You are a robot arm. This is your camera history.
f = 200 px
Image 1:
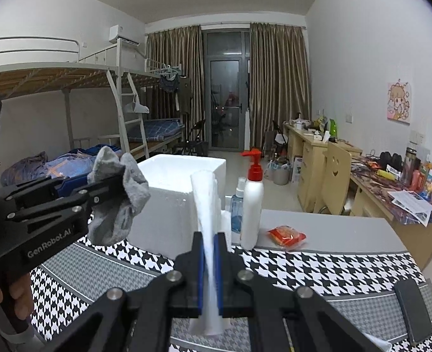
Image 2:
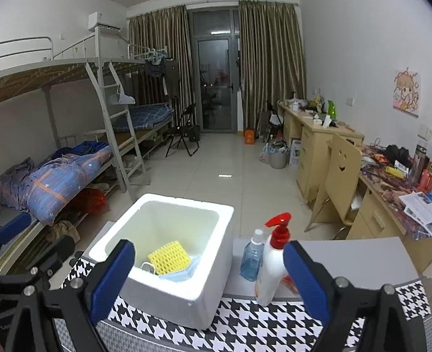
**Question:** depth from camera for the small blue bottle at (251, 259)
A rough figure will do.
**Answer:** I'd say 13 inches.

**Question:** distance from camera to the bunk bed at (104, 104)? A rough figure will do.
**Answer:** 56 inches from the camera.

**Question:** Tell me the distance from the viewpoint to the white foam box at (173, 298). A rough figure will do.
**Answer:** It's 7 inches away.

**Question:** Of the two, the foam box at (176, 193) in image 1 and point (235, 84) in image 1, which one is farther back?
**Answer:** Farther: point (235, 84) in image 1

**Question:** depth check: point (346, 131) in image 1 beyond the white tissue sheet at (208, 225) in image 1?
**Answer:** Yes.

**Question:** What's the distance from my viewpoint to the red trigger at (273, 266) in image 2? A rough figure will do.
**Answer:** The red trigger at (273, 266) in image 2 sits about 10 inches away.

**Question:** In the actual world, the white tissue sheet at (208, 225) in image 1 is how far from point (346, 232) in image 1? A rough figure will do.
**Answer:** About 19 inches, straight-line.

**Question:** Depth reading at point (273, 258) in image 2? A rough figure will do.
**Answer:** Roughly 10 inches.

